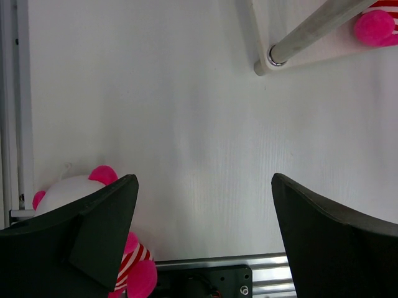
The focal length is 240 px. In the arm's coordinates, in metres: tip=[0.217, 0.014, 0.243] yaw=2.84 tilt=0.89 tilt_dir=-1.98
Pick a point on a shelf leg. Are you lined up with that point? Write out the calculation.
Shelf leg: at (311, 31)
Going straight down, the gripper lands at: (185, 163)
Offset right in the image ~ 0.113 m
Offset up in the image ~ 0.132 m
Image right, in the arm's axes = (cos(yaw), sin(yaw)) = (cos(2.84), sin(2.84)) = (-0.955, 0.297)
Image up, in the arm's axes = (-sin(yaw), cos(yaw)) = (-0.297, -0.955)
Move = offset right * image right + offset up * image up = 0.113 * (-0.955, 0.297) + 0.132 * (-0.297, -0.955) = (-0.147, -0.092) m
New position = tip + move = (0.217, 0.014) + (-0.147, -0.092) = (0.070, -0.078) m
Distance to move = sqrt((-0.147)**2 + (-0.092)**2) = 0.173 m
Lined up (within 0.02 m)? 0.173 >= 0.02, so no
